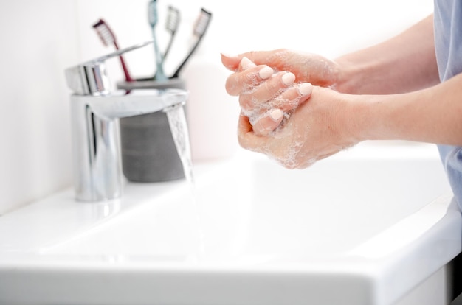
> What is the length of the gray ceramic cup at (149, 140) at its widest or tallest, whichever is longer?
It comes to about 10.4 cm.
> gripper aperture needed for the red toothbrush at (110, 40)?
Looks like 1.3 cm.
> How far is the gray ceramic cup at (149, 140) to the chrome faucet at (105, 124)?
Roughly 7.9 cm.
